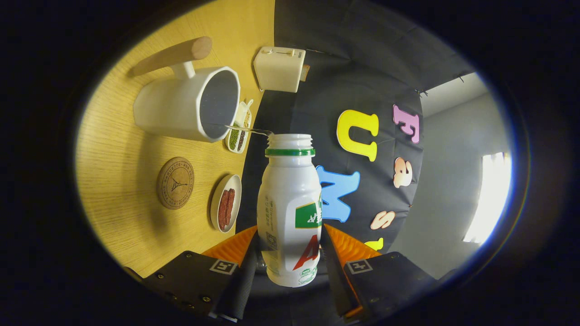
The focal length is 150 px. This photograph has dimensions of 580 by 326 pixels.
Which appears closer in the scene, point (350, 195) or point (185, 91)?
point (185, 91)

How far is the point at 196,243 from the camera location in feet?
0.751

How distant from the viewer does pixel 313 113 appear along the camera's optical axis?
0.711m

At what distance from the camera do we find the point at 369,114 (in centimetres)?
74.2

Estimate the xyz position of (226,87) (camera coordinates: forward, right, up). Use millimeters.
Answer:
(124, -70, 99)

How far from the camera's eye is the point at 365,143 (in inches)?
29.52

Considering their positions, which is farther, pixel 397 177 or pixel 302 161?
pixel 397 177

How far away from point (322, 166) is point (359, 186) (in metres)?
0.251

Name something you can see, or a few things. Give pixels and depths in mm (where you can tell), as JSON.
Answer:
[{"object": "light wood-grain tabletop", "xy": [118, 181]}, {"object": "white faceted cup", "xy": [190, 104], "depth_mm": 76}, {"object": "cream toaster", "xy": [278, 69], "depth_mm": 366}, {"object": "round cork coaster", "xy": [175, 183], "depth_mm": 170}, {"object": "white plastic bottle", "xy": [290, 203], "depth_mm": 92}]

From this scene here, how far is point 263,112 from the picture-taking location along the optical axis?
0.686 meters

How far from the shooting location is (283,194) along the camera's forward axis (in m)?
0.093

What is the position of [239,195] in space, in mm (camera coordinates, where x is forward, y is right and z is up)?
(436, -169, -95)

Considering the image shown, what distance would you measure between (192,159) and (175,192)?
0.255ft

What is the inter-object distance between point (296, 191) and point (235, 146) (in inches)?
14.33

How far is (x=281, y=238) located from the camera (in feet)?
0.308

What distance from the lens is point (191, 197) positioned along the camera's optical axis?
22.7 centimetres

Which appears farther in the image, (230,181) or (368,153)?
(368,153)

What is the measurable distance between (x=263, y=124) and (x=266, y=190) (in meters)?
0.661
